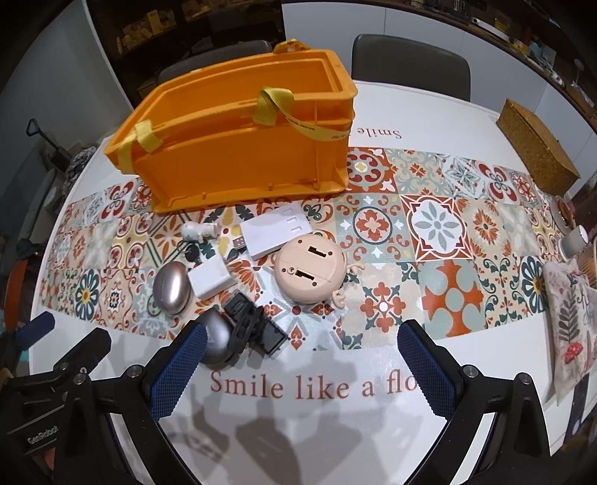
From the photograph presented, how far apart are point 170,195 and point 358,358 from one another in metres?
0.320

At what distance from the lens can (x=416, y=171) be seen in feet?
1.001

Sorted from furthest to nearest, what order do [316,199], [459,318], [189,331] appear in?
[316,199] → [459,318] → [189,331]

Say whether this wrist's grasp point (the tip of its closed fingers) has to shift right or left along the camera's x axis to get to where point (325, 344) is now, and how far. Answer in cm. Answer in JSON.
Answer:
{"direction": "right", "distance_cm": 2.3}

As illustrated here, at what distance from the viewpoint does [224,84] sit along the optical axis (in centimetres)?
27.1

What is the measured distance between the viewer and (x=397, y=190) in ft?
0.955

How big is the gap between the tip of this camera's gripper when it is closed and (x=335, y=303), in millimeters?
97

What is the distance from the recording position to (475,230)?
0.256 m

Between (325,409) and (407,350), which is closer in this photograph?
(407,350)

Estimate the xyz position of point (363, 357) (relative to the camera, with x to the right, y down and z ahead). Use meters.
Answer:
(0.062, 0.101, 0.211)

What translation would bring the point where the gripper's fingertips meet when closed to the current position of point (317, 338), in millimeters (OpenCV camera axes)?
(15, 46, 94)

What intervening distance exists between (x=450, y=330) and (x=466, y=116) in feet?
1.740

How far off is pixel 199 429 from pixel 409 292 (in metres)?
0.283

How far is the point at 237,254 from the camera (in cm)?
26.8

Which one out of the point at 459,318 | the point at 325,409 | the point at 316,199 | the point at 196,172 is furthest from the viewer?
the point at 316,199

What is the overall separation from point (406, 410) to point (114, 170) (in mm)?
707

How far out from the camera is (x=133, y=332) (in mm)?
234

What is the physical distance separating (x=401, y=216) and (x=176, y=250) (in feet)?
0.983

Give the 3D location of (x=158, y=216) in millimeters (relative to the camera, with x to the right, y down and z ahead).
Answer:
(-225, -63, 308)

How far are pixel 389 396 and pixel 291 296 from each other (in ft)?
0.477

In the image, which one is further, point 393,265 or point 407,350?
point 393,265

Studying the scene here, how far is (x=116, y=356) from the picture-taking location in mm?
220

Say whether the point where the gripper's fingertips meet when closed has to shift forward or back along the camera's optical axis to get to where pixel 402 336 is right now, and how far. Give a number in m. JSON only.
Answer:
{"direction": "back", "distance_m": 0.025}

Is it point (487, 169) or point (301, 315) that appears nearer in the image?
point (301, 315)

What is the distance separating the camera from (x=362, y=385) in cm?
19.9

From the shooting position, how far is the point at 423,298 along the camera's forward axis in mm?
229

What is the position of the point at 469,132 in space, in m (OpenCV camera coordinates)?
(0.376, -0.280, 0.355)
